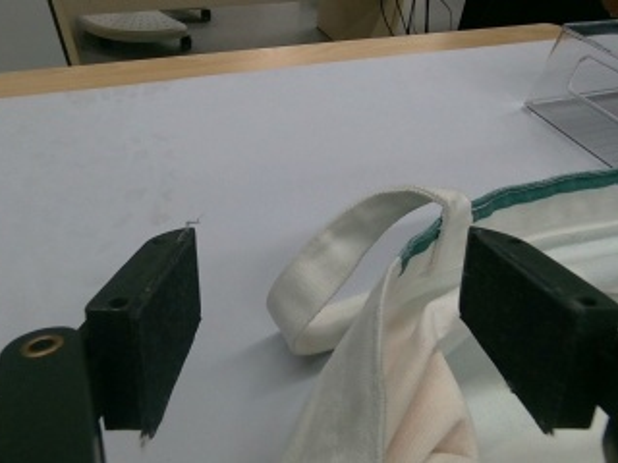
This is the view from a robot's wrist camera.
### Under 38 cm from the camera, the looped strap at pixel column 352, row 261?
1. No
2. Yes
2. Yes

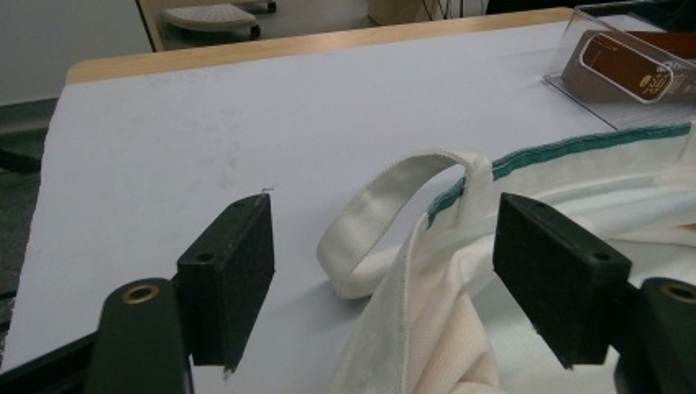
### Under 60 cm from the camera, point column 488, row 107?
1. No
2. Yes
2. Yes

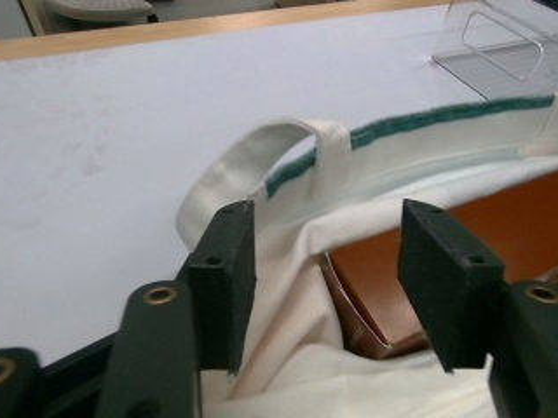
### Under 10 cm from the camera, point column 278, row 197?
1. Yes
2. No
2. No

